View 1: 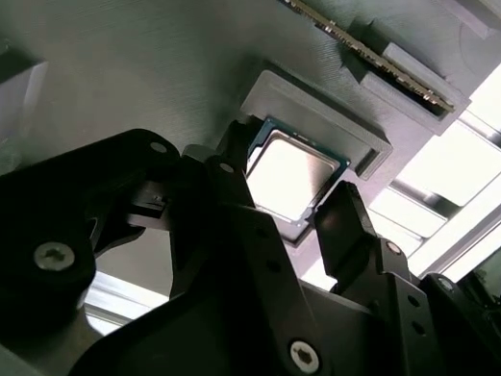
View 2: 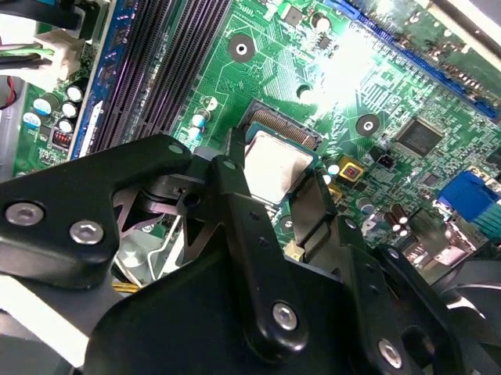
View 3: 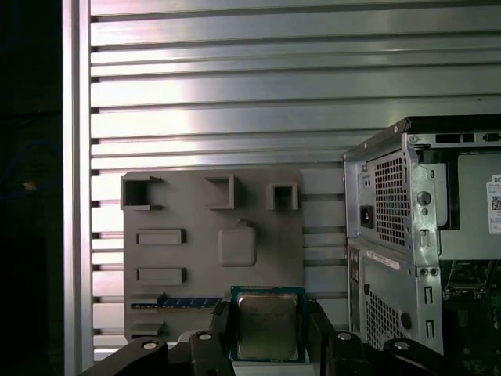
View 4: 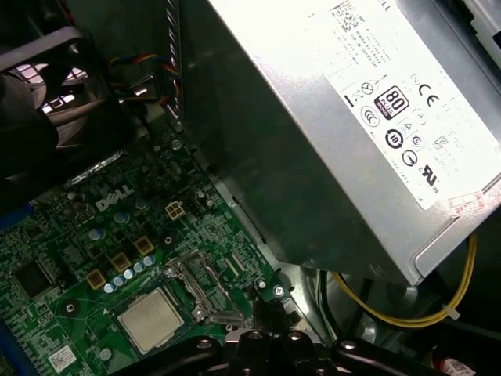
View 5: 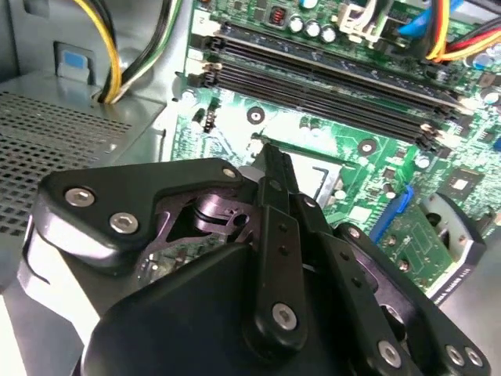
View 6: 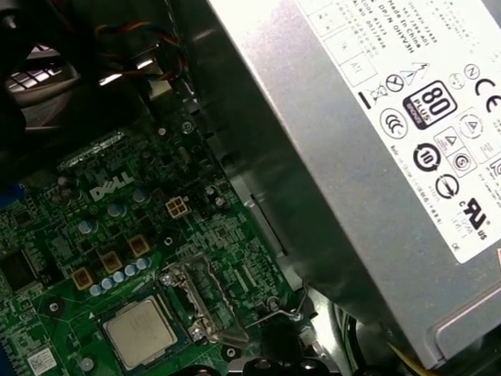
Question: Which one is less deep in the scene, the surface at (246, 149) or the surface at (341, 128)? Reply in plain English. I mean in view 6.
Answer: The surface at (341, 128) is nearer.

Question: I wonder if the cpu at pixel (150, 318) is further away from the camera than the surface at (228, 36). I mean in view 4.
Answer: Yes.

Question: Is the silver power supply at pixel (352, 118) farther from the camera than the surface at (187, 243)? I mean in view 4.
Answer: No.

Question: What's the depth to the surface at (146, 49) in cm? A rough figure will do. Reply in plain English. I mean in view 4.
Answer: I'd say 16 cm.

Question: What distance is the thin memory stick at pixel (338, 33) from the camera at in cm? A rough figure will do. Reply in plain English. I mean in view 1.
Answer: 11 cm from the camera.

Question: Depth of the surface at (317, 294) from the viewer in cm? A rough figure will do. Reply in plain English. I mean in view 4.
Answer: Somewhere near 23 cm.

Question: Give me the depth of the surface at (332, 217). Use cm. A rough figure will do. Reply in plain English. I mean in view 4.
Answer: The camera is 12 cm from the surface at (332, 217).

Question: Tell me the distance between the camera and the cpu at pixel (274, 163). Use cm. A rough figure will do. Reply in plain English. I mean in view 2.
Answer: Somewhere near 15 cm.

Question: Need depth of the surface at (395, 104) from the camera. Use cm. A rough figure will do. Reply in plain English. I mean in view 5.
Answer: Estimated at 19 cm.

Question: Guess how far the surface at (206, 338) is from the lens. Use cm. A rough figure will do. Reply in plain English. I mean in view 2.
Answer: Somewhere near 6 cm.

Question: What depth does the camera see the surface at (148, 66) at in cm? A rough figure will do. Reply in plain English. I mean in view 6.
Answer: That's 20 cm.

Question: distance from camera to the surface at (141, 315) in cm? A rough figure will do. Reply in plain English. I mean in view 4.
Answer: 20 cm, roughly.

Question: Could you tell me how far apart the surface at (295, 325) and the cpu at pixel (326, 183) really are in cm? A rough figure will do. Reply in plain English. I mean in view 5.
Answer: The distance is about 16 cm.

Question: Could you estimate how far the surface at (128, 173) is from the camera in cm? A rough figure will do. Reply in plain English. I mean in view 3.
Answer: Somewhere near 37 cm.

